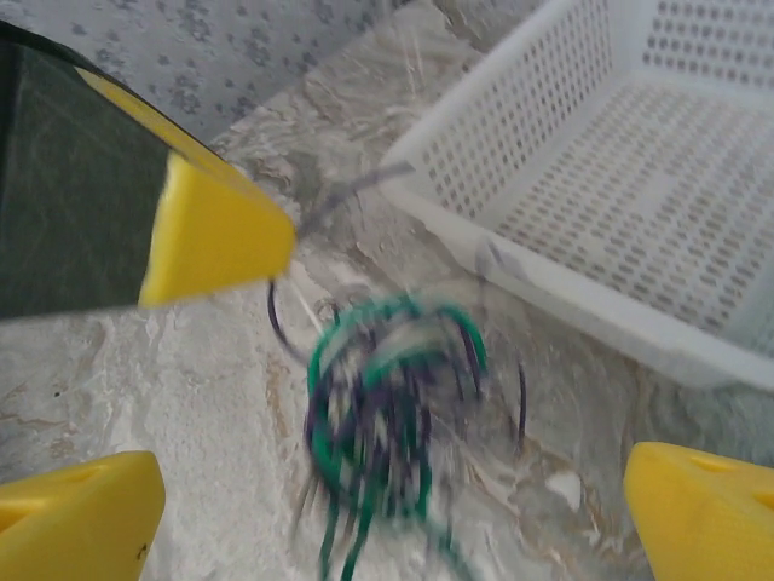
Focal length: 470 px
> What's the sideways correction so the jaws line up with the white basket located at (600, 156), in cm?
18.1 centimeters to the right
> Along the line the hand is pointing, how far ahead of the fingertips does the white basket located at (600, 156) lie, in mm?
About 342 millimeters
